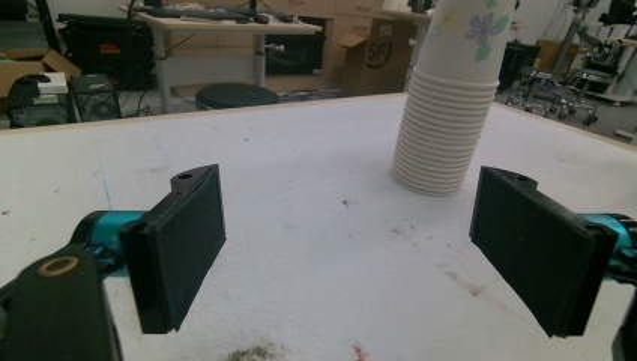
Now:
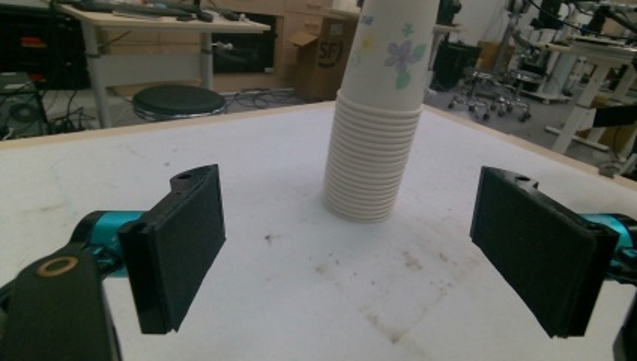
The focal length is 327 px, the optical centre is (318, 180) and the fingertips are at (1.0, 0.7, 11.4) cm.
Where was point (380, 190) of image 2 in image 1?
[453, 163]
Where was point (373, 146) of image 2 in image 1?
[448, 119]
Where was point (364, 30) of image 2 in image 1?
[446, 5]
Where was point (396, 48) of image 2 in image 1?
[478, 20]
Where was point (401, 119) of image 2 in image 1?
[479, 91]
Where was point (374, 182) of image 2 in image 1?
[447, 155]
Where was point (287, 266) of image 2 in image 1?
[366, 227]
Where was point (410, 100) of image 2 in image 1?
[489, 72]
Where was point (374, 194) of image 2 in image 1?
[447, 167]
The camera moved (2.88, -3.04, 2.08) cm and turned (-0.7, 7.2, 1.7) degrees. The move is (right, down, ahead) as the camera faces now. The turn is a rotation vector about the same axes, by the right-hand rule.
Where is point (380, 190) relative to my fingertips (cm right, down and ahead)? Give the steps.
Same point in image 1: (453, 163)
Lens distortion: small
Without the rotation = (453, 163) rotated by (0.7, -7.2, -1.7) degrees = (407, 157)
Parallax in y = 157 - 190 = -33 px
Pixels from centre = 157 - 180 = -23 px
Depth = (focal length * move down - pixels from centre * move ahead) / parallax = (327 * (-3.04) - (-23) * 2.08) / (-33) = (-994.08 - (-47.84)) / (-33) = -946.24 / (-33) = 28.7 cm
Right of the camera = (x - centre x) * depth / focal length = (380 - 318) * 28.7 / 327 = 5.4 cm
Down from the camera = (y - centre y) * depth / focal length = (190 - 180) * 28.7 / 327 = 0.9 cm
Offset = (right, down, depth) - fingertips = (5.4, 0.9, 28.7) - (1.0, 0.7, 11.4) = (4.4, 0.2, 17.3) cm
Would closing now pinch that exact spot? no
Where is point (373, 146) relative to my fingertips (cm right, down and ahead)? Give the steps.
Same point in image 1: (448, 119)
Lens distortion: small
Without the rotation = (448, 119) rotated by (0.7, -7.2, -1.7) degrees = (401, 114)
Parallax in y = 114 - 146 = -32 px
Pixels from centre = 114 - 180 = -66 px
Depth = (focal length * move down - pixels from centre * move ahead) / parallax = (327 * (-3.04) - (-66) * 2.08) / (-32) = (-994.08 - (-137.28)) / (-32) = -856.8 / (-32) = 26.8 cm
Right of the camera = (x - centre x) * depth / focal length = (373 - 318) * 26.8 / 327 = 4.5 cm
Down from the camera = (y - centre y) * depth / focal length = (146 - 180) * 26.8 / 327 = -2.8 cm
Offset = (right, down, depth) - fingertips = (4.5, -2.8, 26.8) - (1.0, 0.7, 11.4) = (3.5, -3.5, 15.4) cm
Would closing now pinch that exact spot? no
